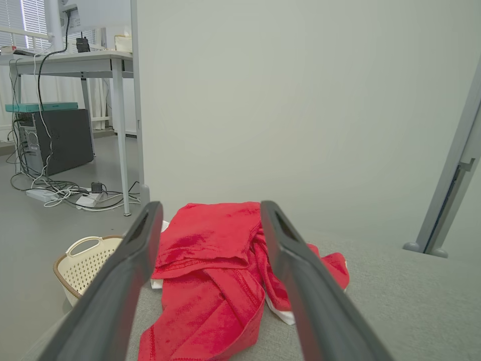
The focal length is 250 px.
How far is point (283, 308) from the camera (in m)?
0.256
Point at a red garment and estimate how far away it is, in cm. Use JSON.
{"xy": [213, 266], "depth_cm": 27.2}
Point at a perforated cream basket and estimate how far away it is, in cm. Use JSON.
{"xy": [77, 266], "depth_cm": 73.7}
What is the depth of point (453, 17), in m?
0.511
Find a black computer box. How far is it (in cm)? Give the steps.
Location: (66, 122)
Endpoints: (21, 145), (91, 138)
Size in the image = sqrt((91 - 21)**2 + (145 - 138)**2) = 70 px
Actual size ~ 51.6 cm
Distance from the camera = focal length * actual size / size in the image = 250 * 51.6 / 70 = 184.3 cm
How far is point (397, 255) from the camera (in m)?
0.404
